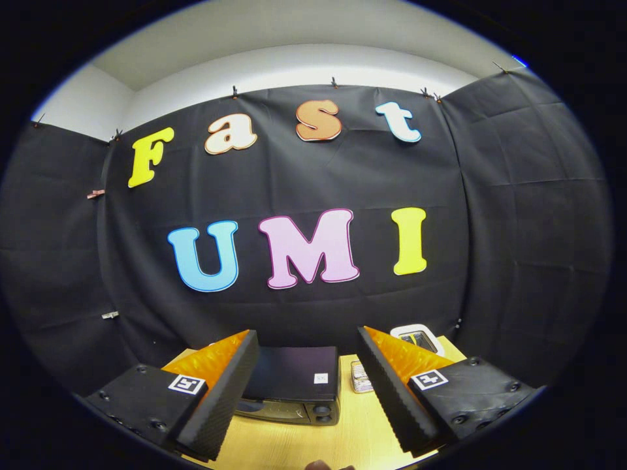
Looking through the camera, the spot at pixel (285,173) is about 84.5 cm away.
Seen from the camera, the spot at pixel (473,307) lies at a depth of 80.1 cm.
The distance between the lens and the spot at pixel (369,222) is 85.0 cm.
